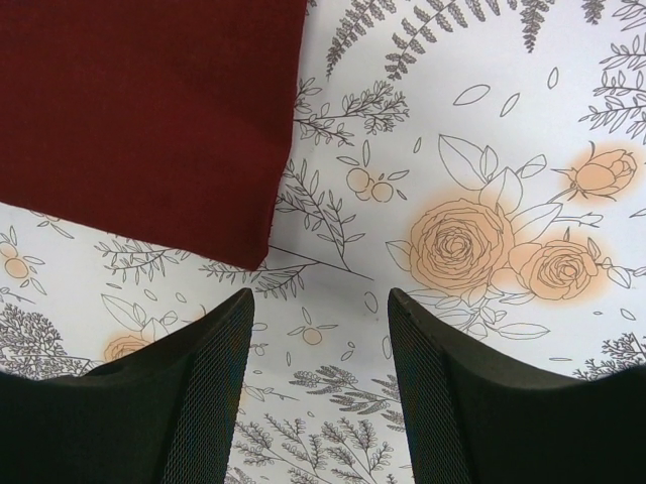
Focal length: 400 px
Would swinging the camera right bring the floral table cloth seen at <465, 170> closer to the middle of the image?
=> yes
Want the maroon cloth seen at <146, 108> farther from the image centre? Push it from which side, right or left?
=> right
